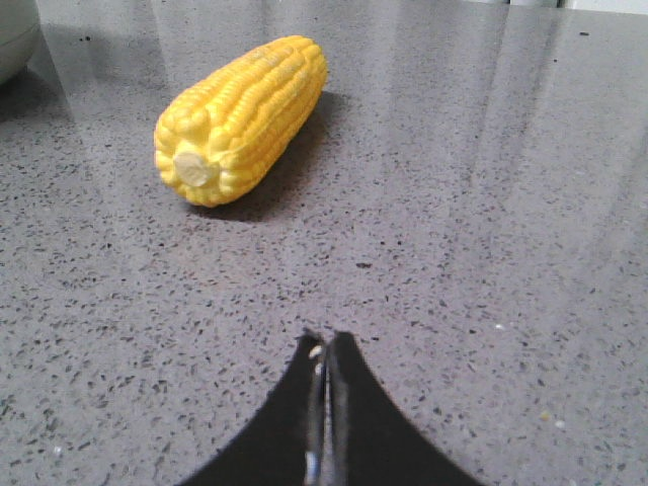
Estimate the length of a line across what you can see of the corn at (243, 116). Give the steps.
Actual size ≈ 4.7 cm
Edges: (202, 81), (283, 149)
Size in the image = √((283 - 202)² + (149 - 81)²) = 106 px
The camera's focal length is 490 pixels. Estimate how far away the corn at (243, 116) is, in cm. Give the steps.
Distance = focal length × actual size / size in the image = 490 × 4.7 / 106 = 21.7 cm
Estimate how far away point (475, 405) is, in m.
0.154
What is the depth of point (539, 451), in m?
0.143
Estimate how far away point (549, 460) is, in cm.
14.1
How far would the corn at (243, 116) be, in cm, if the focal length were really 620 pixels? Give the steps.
Distance = focal length × actual size / size in the image = 620 × 4.7 / 106 = 27.5 cm
